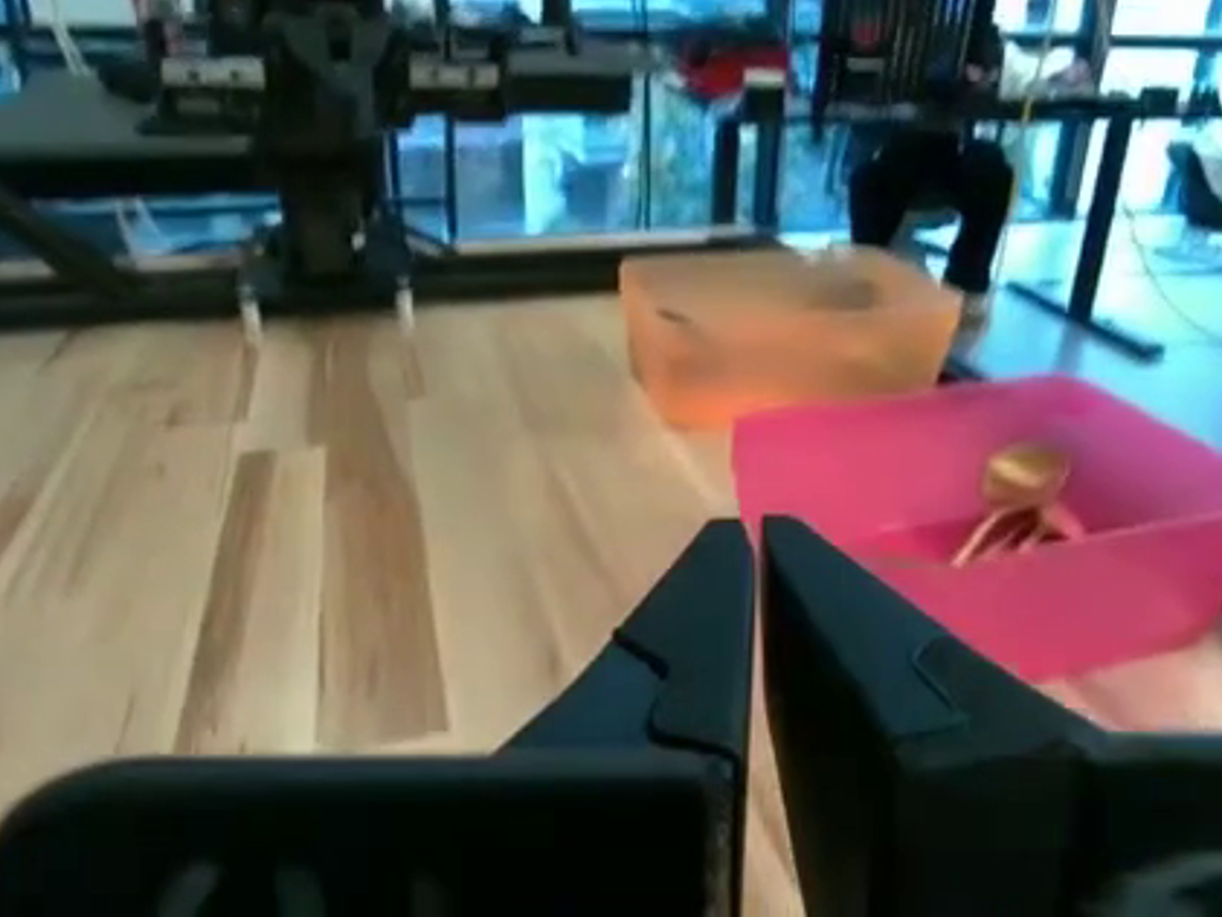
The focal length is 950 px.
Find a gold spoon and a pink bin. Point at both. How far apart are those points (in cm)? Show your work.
Gold spoon: pixel (1031, 465), depth ≈ 43.3 cm
Pink bin: pixel (1089, 602), depth ≈ 33.7 cm
Gap across the image ≈ 4.5 cm
Depth gap = 43.3 - 33.7 = 9.6 cm
Straight-line distance = √(gap across the image² + depth gap²) = √(4.5² + 9.6²) = 10.6 cm
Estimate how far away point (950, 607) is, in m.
0.316
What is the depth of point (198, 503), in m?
0.451
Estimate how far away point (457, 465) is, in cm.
49.3
